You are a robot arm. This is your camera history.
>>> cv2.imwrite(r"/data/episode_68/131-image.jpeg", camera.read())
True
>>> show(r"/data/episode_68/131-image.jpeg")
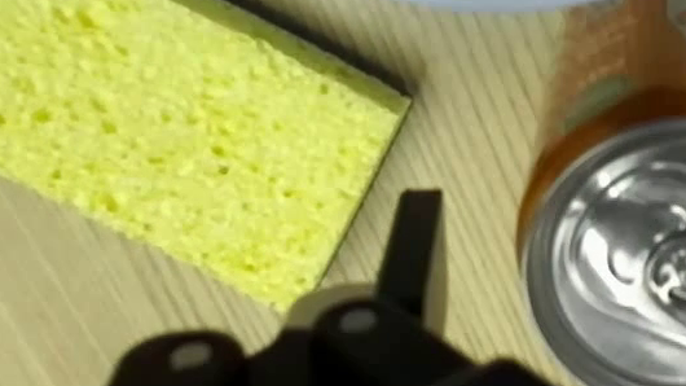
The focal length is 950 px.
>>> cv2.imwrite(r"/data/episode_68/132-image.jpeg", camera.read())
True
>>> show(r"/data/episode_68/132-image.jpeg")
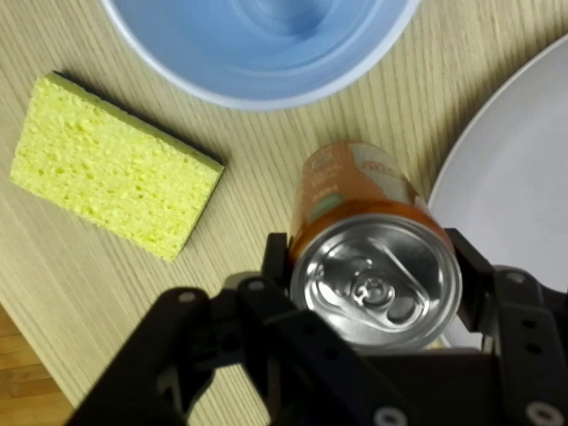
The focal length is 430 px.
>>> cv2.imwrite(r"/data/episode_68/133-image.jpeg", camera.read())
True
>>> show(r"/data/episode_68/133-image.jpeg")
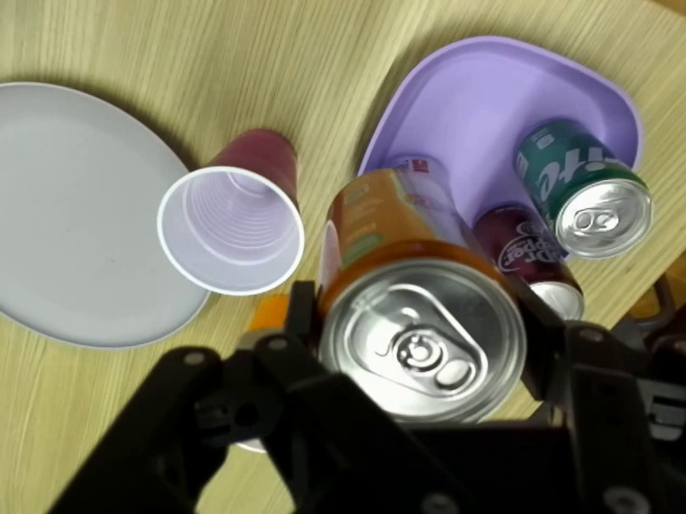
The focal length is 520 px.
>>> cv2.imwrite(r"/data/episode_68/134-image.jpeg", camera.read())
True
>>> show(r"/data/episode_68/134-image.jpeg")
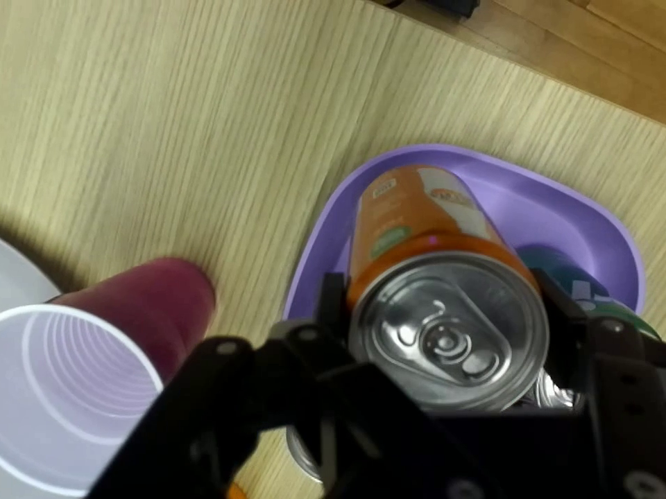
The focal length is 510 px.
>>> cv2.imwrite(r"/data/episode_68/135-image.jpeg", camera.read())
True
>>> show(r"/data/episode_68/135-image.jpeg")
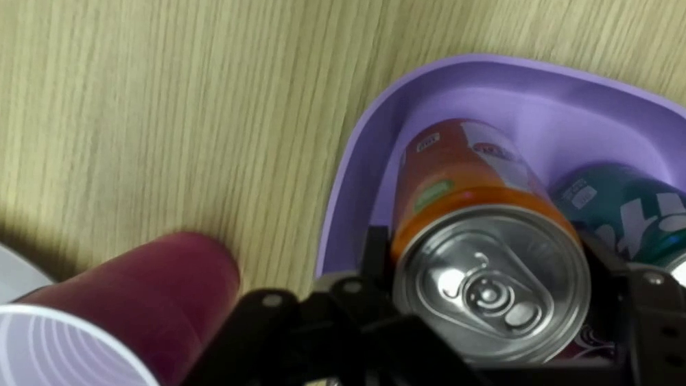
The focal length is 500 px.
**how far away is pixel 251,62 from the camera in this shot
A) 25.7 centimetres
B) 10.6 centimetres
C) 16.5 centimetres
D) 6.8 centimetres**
A) 25.7 centimetres

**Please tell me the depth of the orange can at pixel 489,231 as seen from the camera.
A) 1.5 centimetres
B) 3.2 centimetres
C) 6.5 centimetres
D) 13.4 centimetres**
D) 13.4 centimetres

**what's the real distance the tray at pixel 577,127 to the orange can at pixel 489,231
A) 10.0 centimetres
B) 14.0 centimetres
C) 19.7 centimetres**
B) 14.0 centimetres

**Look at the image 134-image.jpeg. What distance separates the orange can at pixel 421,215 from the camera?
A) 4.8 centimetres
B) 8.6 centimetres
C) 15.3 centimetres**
C) 15.3 centimetres

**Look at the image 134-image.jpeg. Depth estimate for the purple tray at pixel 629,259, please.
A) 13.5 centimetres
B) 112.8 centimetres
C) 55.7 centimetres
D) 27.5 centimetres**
D) 27.5 centimetres

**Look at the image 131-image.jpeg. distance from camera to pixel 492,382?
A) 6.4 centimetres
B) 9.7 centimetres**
B) 9.7 centimetres

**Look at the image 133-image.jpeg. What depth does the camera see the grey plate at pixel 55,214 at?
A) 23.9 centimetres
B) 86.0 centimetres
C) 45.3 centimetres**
C) 45.3 centimetres

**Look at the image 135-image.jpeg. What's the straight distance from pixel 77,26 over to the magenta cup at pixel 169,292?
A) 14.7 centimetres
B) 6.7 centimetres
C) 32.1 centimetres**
A) 14.7 centimetres

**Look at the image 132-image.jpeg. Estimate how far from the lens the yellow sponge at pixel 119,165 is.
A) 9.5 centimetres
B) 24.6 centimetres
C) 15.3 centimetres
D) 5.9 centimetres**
B) 24.6 centimetres

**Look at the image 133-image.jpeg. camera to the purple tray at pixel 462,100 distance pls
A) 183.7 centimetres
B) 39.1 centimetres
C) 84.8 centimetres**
B) 39.1 centimetres

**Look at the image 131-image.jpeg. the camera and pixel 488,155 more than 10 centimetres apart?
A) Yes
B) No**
A) Yes

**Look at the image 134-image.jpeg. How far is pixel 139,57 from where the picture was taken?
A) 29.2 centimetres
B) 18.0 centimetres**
A) 29.2 centimetres

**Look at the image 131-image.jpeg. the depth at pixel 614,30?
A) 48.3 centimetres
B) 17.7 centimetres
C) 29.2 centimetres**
B) 17.7 centimetres

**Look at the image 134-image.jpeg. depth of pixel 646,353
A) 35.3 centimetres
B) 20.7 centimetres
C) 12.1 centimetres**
C) 12.1 centimetres

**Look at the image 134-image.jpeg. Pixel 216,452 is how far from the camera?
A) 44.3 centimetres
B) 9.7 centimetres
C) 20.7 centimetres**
B) 9.7 centimetres

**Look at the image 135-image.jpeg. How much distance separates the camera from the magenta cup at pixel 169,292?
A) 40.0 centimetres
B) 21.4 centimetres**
B) 21.4 centimetres

